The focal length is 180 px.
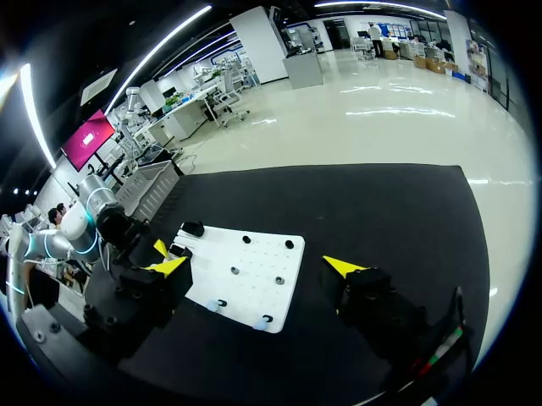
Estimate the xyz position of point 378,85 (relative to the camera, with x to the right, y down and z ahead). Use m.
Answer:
(2.211, -2.133, 2.334)

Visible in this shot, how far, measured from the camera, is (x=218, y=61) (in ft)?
15.950

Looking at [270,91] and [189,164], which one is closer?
[189,164]

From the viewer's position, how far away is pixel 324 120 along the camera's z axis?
6.682 feet

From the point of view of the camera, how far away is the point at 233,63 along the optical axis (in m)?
4.273

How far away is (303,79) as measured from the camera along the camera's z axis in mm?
3093

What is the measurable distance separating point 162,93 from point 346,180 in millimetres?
7570

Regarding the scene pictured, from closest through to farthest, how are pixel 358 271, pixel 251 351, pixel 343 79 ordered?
pixel 358 271 → pixel 251 351 → pixel 343 79

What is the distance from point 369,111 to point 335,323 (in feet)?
8.224

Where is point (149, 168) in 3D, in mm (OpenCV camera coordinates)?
(-493, -128, 677)

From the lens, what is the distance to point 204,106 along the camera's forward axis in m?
3.901

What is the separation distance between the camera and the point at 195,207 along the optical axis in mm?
452

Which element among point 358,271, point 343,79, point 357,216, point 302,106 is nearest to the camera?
point 358,271

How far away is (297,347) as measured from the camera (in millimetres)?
172

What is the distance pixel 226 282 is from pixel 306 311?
0.139 m

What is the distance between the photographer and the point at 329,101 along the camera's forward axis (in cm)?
239.1

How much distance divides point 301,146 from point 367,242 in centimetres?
173.7

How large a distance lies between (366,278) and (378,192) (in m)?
0.281

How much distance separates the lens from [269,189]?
1.287 feet

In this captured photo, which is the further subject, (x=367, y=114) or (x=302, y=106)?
(x=302, y=106)

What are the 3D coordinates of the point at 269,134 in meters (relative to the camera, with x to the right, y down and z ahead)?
(0.116, -0.847, 2.282)

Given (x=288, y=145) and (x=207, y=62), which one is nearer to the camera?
(x=288, y=145)

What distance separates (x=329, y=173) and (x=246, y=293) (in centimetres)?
28.2
